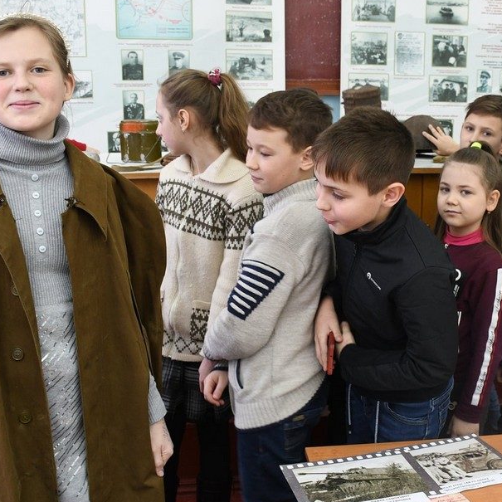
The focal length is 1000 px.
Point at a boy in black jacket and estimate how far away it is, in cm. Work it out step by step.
Pixel: (385, 283)
Edges: (358, 110), (406, 439)
Size in pixels = √((406 − 358)² + (439 − 110)²) = 332 px
Actual size ≈ 71.3 cm
Depth = focal length × actual size ÷ size in pixels = 1000 × 71.3 ÷ 332 = 214.8 cm
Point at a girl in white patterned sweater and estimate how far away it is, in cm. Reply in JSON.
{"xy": [200, 275], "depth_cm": 251.9}
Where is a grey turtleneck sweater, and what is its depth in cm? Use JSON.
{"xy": [52, 310], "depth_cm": 179.4}
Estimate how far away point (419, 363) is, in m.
2.10
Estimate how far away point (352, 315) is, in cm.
222.4
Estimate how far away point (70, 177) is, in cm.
182.4
